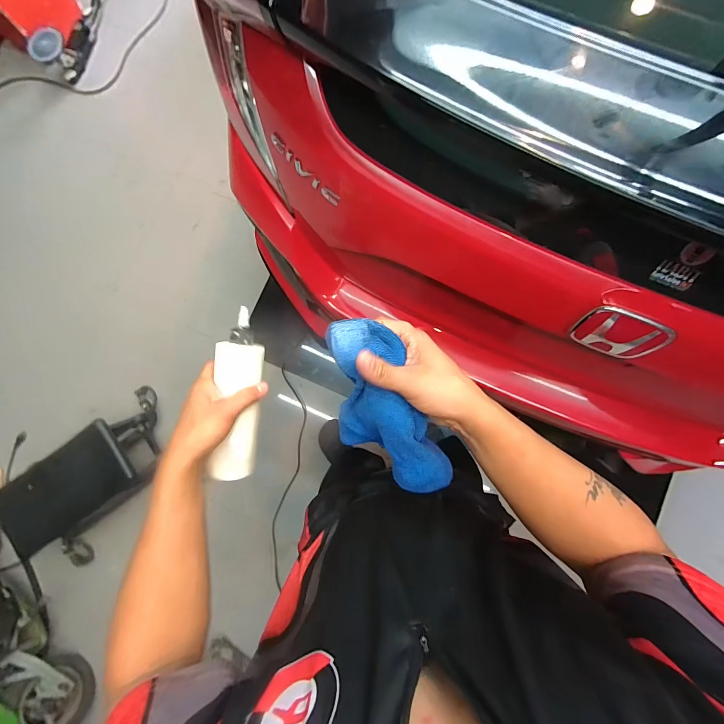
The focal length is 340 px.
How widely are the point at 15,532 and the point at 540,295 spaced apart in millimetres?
1594

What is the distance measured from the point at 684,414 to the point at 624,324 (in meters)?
0.50

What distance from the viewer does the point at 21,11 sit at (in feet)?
4.54

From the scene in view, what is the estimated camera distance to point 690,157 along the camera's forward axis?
444 millimetres

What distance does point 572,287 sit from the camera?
43.9 centimetres

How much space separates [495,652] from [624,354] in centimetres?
42.9

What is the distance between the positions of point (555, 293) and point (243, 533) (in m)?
1.26

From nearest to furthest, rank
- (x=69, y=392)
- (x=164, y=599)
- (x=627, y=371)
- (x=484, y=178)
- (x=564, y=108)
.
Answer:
(x=164, y=599) → (x=564, y=108) → (x=484, y=178) → (x=627, y=371) → (x=69, y=392)

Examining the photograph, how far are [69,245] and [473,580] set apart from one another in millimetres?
2227

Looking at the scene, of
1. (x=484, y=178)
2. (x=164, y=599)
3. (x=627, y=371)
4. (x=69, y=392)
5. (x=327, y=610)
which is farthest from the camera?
(x=69, y=392)

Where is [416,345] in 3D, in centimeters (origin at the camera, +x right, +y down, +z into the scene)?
(5.3, -1.6, 32.6)

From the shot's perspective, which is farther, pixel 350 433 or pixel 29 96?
pixel 29 96

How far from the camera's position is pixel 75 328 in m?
1.57

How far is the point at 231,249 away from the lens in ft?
5.18

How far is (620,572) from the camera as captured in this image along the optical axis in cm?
27.6

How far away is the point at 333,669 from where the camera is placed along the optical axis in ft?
0.76

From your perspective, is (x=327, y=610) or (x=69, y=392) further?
(x=69, y=392)

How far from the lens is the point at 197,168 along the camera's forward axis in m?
1.47

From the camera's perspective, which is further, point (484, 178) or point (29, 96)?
point (29, 96)

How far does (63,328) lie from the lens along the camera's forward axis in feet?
5.11

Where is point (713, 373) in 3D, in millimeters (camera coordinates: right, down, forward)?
(703, 24, 670)

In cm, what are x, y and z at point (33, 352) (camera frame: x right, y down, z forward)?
(-148.1, -4.1, 151.0)

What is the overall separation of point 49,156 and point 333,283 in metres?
1.94
